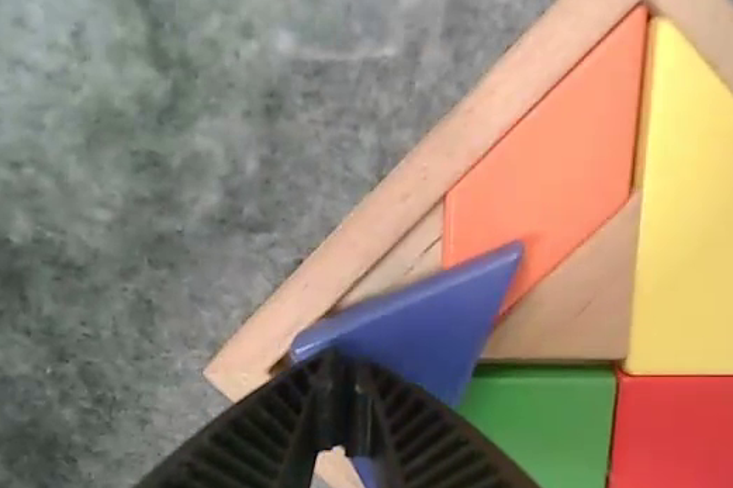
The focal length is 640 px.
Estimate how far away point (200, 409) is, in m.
0.15
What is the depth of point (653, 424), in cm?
13.6
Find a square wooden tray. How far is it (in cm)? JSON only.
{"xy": [396, 201], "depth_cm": 12.7}
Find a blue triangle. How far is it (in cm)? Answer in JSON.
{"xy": [425, 319], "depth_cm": 12.6}
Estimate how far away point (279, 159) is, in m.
0.13
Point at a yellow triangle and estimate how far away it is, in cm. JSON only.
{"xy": [719, 214], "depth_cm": 12.4}
